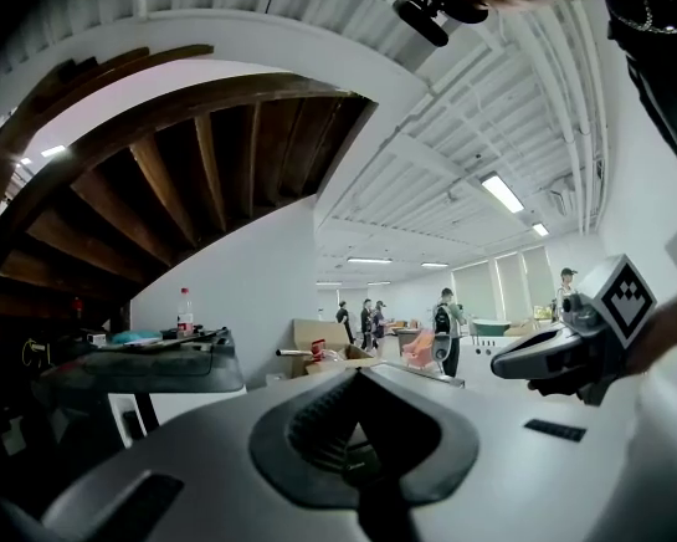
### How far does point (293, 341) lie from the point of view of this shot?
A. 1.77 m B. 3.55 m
A

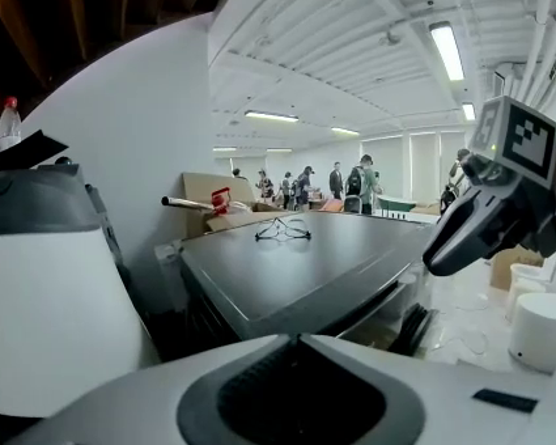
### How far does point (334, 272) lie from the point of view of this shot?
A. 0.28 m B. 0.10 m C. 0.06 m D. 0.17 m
A

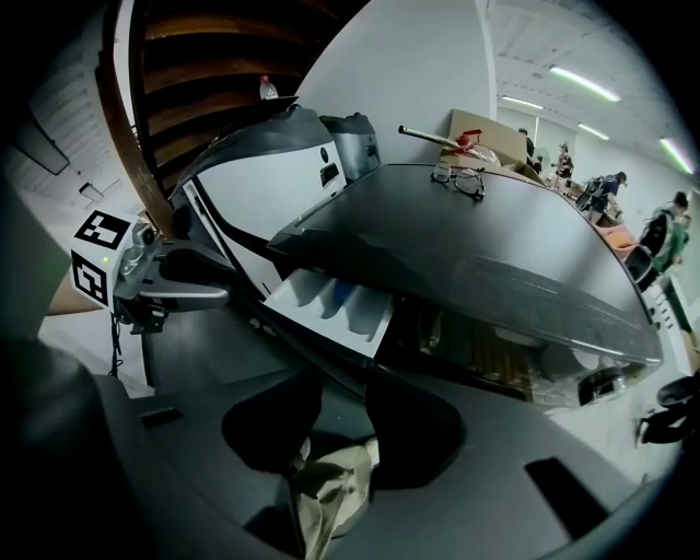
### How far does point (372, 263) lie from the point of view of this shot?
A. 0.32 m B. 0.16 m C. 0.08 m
B

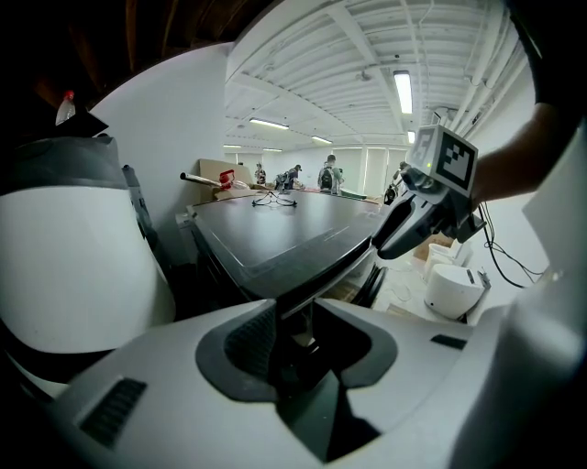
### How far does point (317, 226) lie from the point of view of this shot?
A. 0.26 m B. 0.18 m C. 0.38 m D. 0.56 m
A

